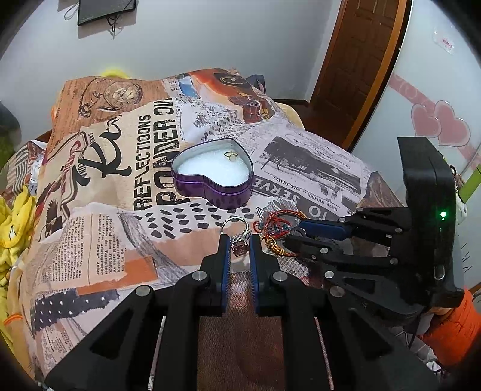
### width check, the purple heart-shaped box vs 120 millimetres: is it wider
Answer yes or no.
no

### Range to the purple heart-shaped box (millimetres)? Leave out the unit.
200

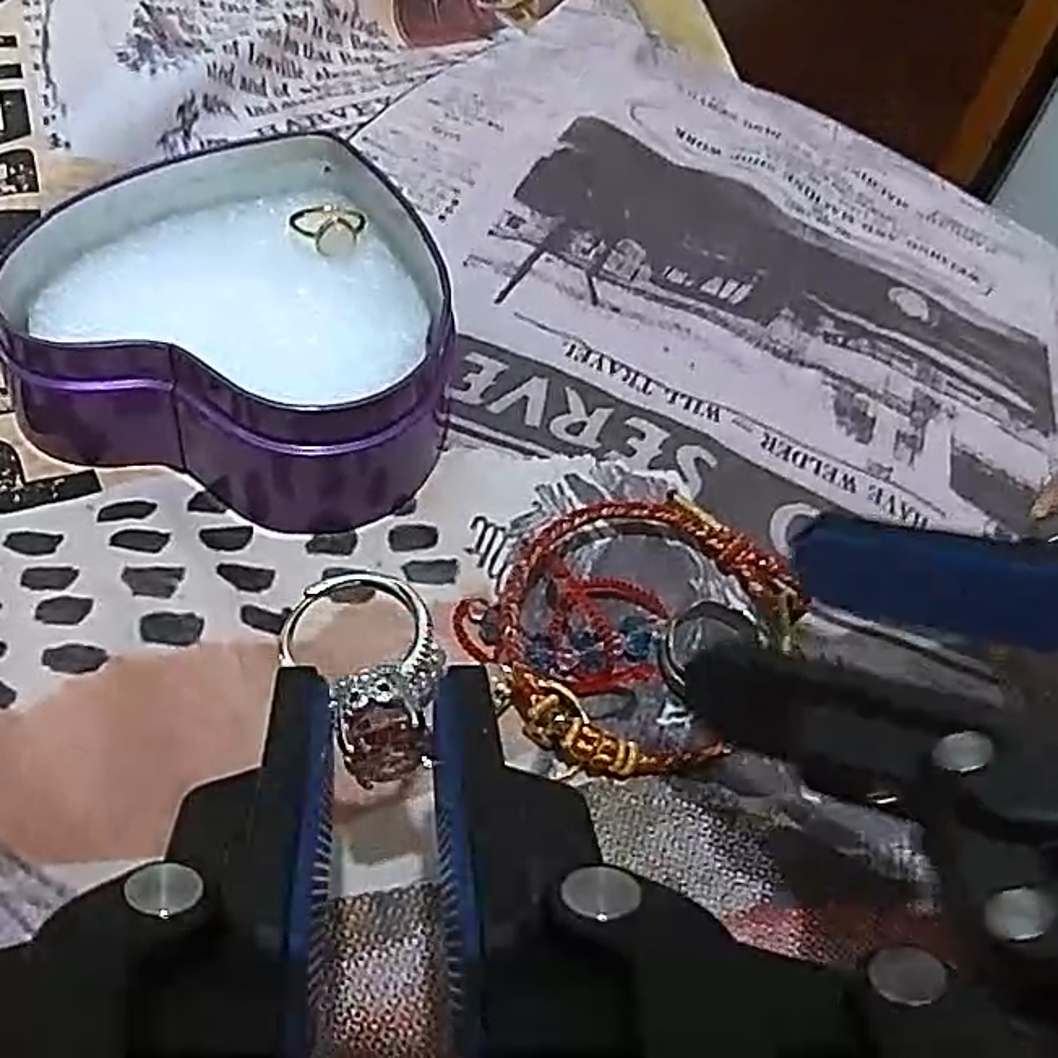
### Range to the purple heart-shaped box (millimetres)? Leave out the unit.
197

